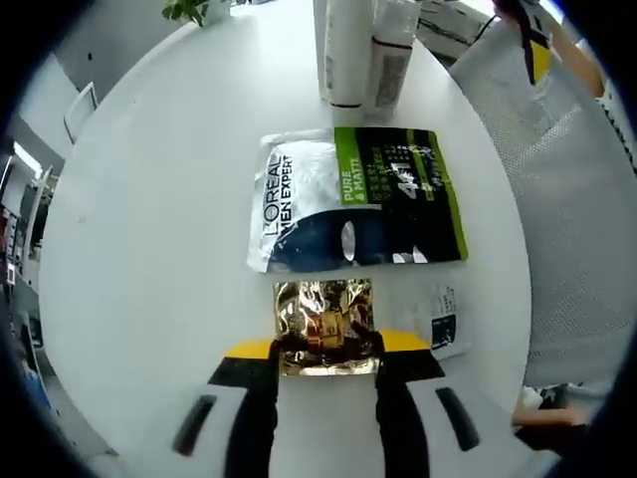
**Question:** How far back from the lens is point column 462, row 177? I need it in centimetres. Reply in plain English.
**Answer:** I'd estimate 15.1 centimetres.

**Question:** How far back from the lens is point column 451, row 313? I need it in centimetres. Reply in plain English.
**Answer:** I'd estimate 12.2 centimetres.

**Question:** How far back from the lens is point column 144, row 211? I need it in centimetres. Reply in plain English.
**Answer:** I'd estimate 15.3 centimetres.

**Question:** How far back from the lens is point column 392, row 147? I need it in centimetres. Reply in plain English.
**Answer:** I'd estimate 15.7 centimetres.

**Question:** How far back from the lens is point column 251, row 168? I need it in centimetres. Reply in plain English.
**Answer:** I'd estimate 15.7 centimetres.

